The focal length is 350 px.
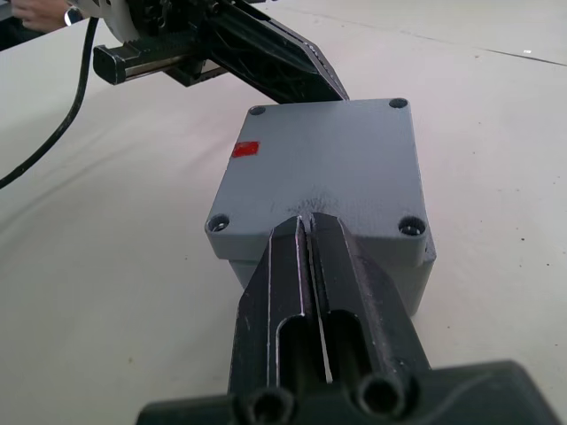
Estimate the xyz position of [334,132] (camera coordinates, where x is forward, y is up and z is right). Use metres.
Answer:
(0.132, 0.030, 0.019)

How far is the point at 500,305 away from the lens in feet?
0.413

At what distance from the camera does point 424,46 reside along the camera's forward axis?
278mm

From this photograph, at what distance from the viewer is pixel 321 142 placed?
0.422 ft

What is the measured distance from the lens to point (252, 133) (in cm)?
13.4

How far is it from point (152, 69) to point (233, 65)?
0.032 meters

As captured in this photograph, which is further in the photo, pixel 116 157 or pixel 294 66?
pixel 116 157

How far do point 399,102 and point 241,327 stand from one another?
0.108 m

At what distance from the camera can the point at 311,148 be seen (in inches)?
5.01

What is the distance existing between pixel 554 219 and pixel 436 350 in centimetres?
8.8

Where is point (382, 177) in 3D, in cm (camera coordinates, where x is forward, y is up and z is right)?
(11.3, 1.1, 3.2)

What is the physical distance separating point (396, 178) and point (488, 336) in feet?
0.211

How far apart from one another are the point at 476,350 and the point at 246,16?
0.149 metres

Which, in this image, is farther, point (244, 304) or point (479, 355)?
point (479, 355)

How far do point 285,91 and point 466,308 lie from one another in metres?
0.109

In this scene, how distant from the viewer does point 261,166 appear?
12.3 centimetres

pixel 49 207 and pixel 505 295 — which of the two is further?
pixel 49 207

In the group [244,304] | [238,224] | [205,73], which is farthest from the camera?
[205,73]

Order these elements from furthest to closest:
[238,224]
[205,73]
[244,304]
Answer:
1. [205,73]
2. [238,224]
3. [244,304]

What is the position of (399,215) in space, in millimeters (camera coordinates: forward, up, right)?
(101, -1, 33)

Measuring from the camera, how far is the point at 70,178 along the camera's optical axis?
0.664 feet

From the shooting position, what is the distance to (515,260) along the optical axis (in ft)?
0.453

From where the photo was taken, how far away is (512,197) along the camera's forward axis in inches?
6.35
